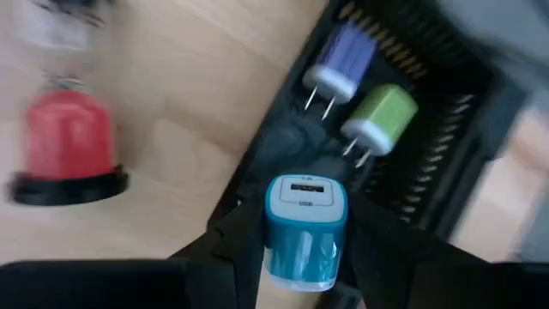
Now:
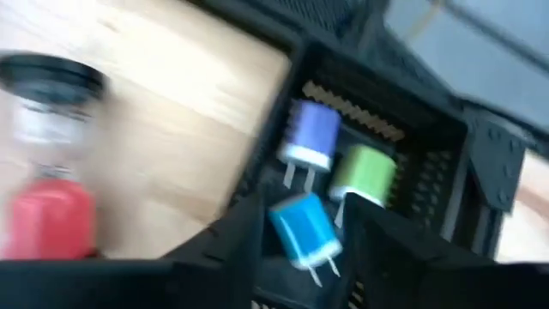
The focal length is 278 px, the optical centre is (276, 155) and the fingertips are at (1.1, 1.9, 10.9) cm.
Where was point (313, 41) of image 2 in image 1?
out of view
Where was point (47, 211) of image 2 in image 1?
[64, 124]
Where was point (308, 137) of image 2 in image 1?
[338, 65]
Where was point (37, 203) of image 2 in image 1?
[53, 115]
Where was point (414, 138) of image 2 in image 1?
[435, 79]
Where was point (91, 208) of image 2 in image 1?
[110, 123]
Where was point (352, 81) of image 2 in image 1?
[396, 9]
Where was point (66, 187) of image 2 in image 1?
[82, 100]
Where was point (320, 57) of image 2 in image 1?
out of view
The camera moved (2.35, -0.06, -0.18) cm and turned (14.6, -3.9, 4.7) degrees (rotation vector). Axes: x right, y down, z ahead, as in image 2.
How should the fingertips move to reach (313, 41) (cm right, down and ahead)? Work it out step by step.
Same point in image 1: out of view, so can't triangulate
Estimated depth ≈ 15.0 cm
Right of the camera = (x - centre x) * depth / focal length = (313 - 276) * 15.0 / 278 = 2.0 cm
Down from the camera = (y - centre y) * depth / focal length = (41 - 155) * 15.0 / 278 = -6.2 cm
From the fingertips = (right, down, depth) - fingertips = (2.0, -6.2, 15.0) - (1.1, 1.9, 10.9) = (0.9, -8.1, 4.1) cm
Between the fingers? no
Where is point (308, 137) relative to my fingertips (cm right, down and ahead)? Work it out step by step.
Same point in image 1: (338, 65)
Lens distortion: small
With the camera's turn undone = (338, 65) rotated by (-14.6, 3.9, -4.7) degrees = (350, 133)
Disparity in x = 350 - 308 = 42 px
Pixels from centre = 350 - 276 = 74 px
Depth = (focal length * move right - pixels from centre * move ahead) / disparity = (278 * 2.35 - 74 * (-0.18)) / 42 = (653.3 - (-13.32)) / 42 = 666.62 / 42 = 15.9 cm
Right of the camera = (x - centre x) * depth / focal length = (308 - 276) * 15.9 / 278 = 1.8 cm
Down from the camera = (y - centre y) * depth / focal length = (137 - 155) * 15.9 / 278 = -1.0 cm
From the fingertips = (right, down, depth) - fingertips = (1.8, -1.0, 15.9) - (1.1, 1.9, 10.9) = (0.7, -2.9, 5.0) cm
Between the fingers? no
